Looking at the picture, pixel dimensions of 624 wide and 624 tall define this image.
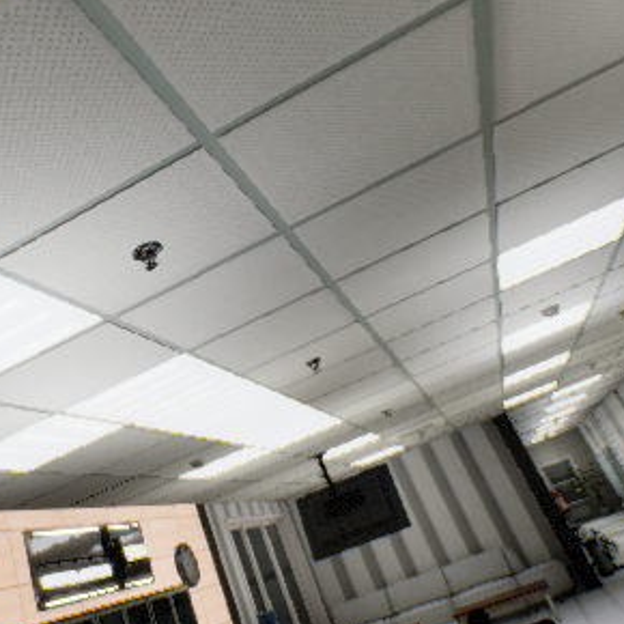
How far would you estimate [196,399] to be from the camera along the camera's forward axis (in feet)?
18.1

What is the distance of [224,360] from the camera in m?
4.86

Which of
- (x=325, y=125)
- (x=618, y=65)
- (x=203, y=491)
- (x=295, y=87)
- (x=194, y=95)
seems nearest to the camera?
(x=194, y=95)

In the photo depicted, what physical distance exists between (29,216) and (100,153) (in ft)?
1.29

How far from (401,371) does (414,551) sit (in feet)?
29.3

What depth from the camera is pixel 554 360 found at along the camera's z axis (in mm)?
11022

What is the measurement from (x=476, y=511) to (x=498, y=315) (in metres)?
9.34

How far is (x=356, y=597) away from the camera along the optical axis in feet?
50.6

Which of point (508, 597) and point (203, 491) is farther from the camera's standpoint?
point (508, 597)

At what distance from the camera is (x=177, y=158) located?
2406mm

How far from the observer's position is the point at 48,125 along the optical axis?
76.2 inches

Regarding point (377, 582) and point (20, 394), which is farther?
point (377, 582)

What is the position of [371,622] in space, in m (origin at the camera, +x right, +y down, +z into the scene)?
(0.94, 5.91, 14.83)

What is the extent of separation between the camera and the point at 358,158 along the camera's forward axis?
295 centimetres

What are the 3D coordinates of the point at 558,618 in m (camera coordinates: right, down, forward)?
(3.63, 4.65, 12.54)

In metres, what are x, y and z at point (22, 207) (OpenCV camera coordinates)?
(-1.02, -0.37, 2.25)

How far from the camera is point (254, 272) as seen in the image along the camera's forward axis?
3.63 metres

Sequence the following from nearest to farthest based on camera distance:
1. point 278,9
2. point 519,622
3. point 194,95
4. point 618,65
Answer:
point 278,9, point 194,95, point 618,65, point 519,622

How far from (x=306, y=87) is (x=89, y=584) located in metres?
6.76

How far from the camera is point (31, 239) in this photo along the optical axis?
2.48 meters

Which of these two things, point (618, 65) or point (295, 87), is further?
point (618, 65)

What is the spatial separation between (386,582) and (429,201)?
13105 mm

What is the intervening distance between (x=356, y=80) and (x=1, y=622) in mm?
5835
